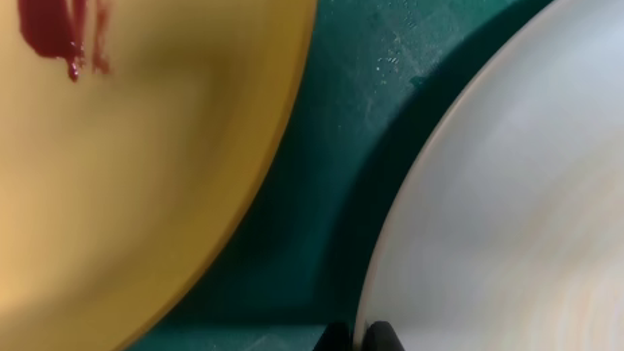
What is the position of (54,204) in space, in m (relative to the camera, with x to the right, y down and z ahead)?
(-0.052, 0.006, 0.095)

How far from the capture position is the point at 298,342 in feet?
0.349

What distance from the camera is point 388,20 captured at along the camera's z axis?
0.312 feet

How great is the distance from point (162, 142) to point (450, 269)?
0.069 meters

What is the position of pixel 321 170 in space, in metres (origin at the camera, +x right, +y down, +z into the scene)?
(0.002, -0.001, 0.100)

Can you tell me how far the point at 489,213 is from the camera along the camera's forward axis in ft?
0.317

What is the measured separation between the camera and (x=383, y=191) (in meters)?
0.101

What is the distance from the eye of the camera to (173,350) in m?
0.106

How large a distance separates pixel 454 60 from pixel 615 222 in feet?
0.181

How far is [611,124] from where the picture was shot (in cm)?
9.3

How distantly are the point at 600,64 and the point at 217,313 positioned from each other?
4.09 inches

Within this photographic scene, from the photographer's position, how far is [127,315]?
0.086m

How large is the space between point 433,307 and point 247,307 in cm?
4.4

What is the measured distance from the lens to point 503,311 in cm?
10.1
